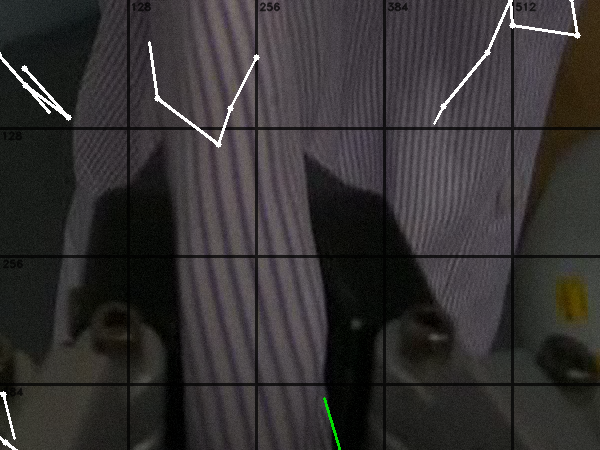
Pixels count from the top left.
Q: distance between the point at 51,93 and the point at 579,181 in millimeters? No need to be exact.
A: 665
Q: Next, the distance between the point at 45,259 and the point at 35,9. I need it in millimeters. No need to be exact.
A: 230
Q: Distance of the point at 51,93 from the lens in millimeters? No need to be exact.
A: 700
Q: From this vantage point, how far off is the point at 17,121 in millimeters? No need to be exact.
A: 686
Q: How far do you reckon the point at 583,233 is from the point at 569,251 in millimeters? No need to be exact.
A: 26
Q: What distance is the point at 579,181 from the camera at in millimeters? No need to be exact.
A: 910
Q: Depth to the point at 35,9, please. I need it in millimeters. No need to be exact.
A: 699
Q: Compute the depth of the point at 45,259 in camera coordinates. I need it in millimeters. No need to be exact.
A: 625
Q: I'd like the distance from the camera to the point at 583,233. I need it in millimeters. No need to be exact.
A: 868
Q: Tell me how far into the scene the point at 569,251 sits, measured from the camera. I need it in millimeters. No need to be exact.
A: 859
